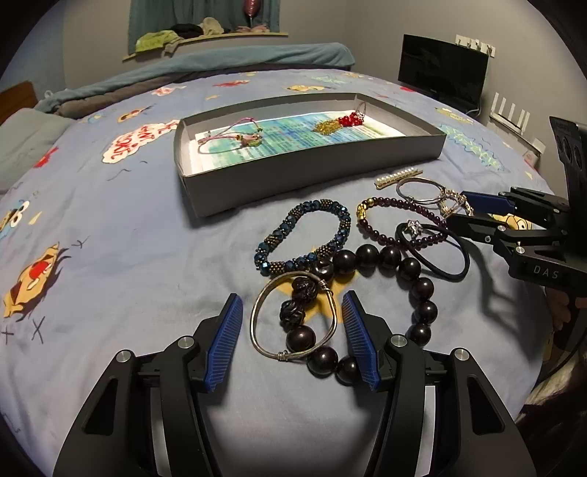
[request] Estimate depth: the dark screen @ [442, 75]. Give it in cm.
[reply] ~94.5 centimetres
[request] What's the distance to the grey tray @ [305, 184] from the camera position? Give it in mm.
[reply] ~174 millimetres
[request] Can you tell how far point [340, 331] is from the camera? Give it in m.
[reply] ~0.107 metres
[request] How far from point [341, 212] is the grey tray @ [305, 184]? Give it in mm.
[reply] ~41 millimetres
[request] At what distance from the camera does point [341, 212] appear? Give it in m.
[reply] ~0.154 metres
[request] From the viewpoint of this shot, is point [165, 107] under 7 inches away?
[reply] No
